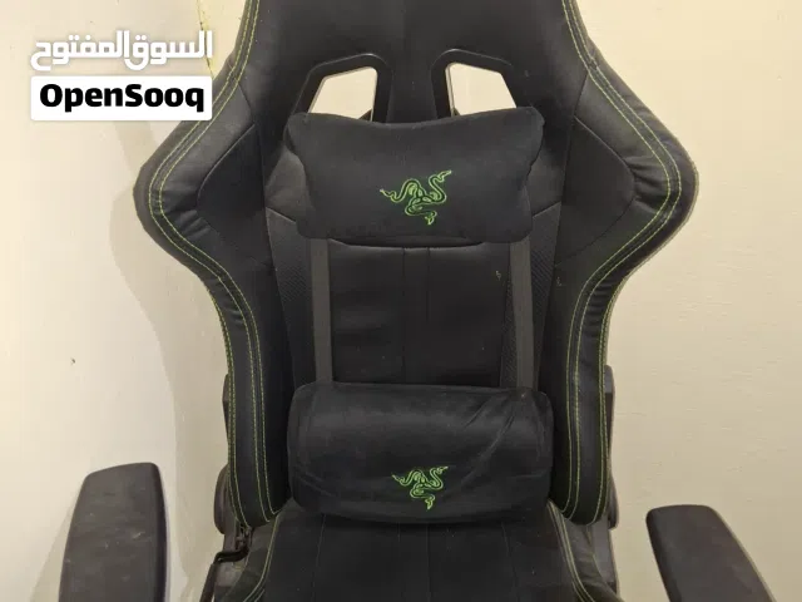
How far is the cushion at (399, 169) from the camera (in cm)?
59.5
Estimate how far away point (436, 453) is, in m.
0.637
